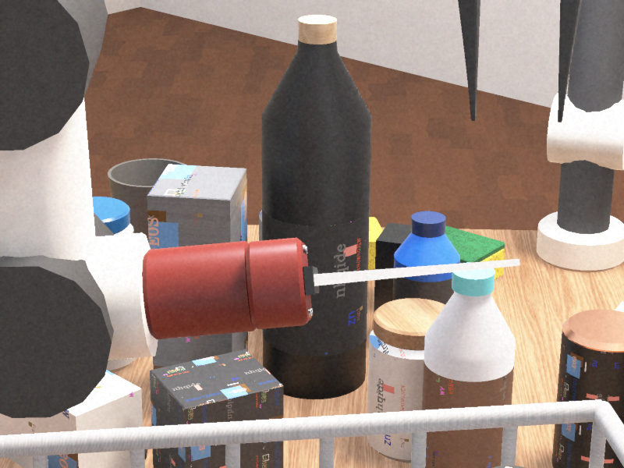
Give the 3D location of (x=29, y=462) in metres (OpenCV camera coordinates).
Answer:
(-0.213, 0.172, 1.144)

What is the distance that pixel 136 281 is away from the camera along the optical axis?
2.985 ft

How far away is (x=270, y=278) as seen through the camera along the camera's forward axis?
88.1 cm

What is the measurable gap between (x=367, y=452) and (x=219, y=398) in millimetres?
169

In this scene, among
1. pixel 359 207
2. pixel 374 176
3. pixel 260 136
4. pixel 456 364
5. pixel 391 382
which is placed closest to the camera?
pixel 456 364

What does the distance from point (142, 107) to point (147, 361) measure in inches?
115.90

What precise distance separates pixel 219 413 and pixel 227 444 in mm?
275

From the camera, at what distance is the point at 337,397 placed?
126.2cm

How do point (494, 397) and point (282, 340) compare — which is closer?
point (494, 397)

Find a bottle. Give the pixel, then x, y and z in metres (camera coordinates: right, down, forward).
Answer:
(319, 211), at (0.006, -0.018, 1.195)

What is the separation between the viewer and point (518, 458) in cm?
117.3

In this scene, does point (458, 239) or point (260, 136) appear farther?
point (260, 136)

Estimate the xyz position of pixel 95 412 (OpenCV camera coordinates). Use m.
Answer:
(-0.156, 0.128, 1.091)

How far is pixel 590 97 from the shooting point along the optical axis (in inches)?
57.56

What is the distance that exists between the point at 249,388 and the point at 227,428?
289mm

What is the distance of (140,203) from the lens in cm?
141.8

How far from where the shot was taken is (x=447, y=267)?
0.903 metres

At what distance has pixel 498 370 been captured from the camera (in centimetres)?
106.8
